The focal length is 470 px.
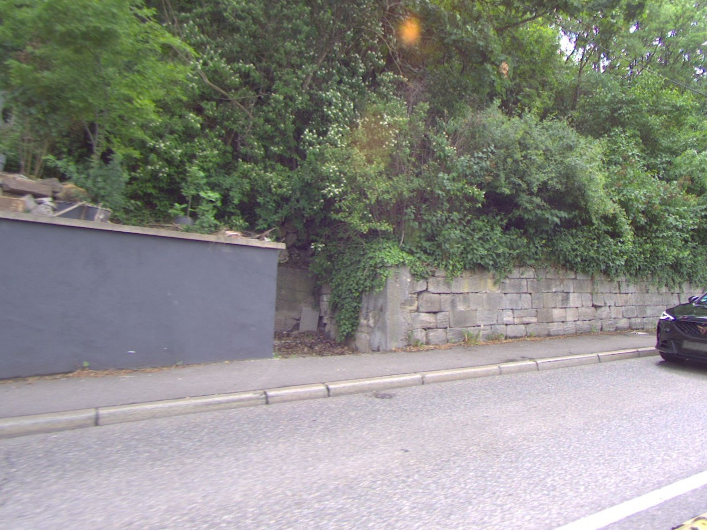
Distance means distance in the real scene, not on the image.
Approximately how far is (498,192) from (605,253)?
3347mm

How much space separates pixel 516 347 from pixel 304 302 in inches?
177

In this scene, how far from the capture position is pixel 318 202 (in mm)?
9069

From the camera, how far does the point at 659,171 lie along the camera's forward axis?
13.5 meters

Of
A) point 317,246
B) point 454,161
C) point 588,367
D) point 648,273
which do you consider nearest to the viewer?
point 588,367

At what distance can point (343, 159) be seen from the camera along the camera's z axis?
8425 mm

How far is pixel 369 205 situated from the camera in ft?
28.7

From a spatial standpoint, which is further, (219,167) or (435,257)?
(219,167)

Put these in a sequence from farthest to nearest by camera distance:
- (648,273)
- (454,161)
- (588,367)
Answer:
(648,273) > (454,161) > (588,367)

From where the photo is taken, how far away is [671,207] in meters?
11.9

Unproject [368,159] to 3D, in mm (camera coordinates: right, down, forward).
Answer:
(294, -2032, 9444)

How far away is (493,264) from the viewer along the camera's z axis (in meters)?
9.32

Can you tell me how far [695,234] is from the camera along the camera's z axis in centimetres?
1329

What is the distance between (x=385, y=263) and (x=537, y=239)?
373 centimetres

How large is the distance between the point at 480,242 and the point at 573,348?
2441mm

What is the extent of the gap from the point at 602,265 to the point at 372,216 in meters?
6.19

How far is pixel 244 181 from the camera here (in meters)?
8.78

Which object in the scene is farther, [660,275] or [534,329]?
[660,275]

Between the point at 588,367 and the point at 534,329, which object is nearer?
the point at 588,367

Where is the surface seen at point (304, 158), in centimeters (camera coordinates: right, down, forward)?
(-99, -207, 955)

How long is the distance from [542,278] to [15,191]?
9387 mm

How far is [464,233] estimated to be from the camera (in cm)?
885

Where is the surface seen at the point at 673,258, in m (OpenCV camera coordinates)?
(8.78, -0.18, 12.93)
